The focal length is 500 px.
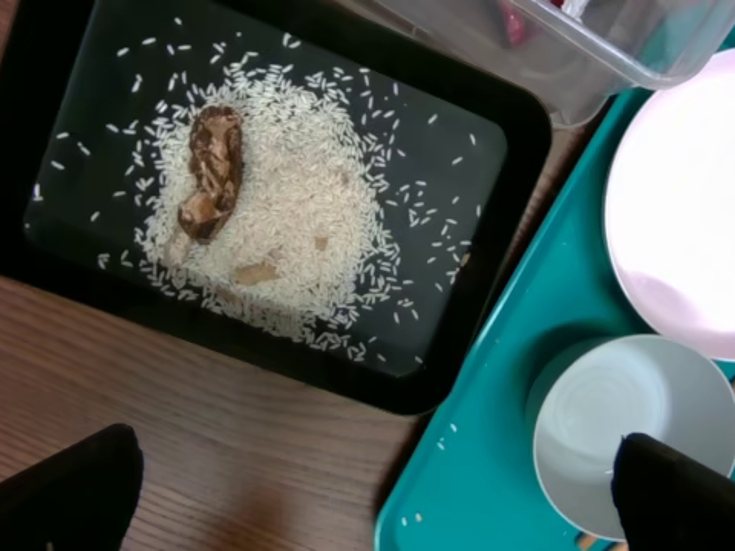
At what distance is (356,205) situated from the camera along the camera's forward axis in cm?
29.2

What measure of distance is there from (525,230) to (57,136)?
10.91 inches

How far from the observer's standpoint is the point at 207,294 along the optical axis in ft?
0.967

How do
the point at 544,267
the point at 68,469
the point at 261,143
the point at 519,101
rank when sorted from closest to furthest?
1. the point at 68,469
2. the point at 519,101
3. the point at 261,143
4. the point at 544,267

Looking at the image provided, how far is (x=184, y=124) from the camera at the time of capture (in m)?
0.283

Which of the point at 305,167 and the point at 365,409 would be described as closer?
the point at 305,167

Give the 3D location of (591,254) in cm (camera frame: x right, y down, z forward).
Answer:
(14.0, -1.3, 30.6)

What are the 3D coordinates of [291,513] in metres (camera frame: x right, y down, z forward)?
(-0.048, 0.153, 0.318)

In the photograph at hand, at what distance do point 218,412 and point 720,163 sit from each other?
1.134ft

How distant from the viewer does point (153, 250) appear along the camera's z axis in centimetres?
29.0

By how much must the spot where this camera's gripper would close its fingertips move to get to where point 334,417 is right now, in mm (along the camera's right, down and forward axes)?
(-22, 55, 217)

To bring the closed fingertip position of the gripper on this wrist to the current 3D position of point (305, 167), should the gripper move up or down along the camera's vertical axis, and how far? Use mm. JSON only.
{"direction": "up", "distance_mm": 96}

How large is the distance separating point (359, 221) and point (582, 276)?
0.472 ft

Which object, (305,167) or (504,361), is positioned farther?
(504,361)

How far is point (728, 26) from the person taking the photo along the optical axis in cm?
19.4

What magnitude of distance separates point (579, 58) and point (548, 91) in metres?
0.024

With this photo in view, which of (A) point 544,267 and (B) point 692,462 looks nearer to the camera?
(B) point 692,462

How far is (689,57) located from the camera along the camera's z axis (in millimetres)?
196

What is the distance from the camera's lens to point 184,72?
281 millimetres

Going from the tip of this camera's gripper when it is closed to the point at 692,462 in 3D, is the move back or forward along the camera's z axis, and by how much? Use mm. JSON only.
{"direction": "back", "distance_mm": 19}

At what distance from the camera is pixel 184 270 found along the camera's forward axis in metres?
0.292

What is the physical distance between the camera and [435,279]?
303 mm

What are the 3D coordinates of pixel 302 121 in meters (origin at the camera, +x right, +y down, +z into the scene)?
(-0.037, -0.088, 0.286)

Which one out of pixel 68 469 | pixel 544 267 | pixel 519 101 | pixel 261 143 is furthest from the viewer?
pixel 544 267

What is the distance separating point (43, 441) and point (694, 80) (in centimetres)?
44.2

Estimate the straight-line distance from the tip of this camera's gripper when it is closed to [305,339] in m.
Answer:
0.210

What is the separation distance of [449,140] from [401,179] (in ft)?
0.121
